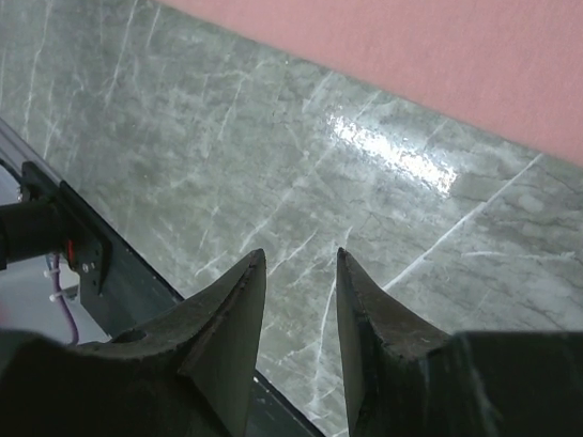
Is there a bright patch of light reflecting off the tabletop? Yes, there is.
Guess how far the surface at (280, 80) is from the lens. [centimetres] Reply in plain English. 25.0 centimetres.
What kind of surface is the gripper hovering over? It is over a shiny grey-green surface with a marble-like pattern and pale veins.
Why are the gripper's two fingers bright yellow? The gripper's fingers aren't yellow; they are black or very dark grey.
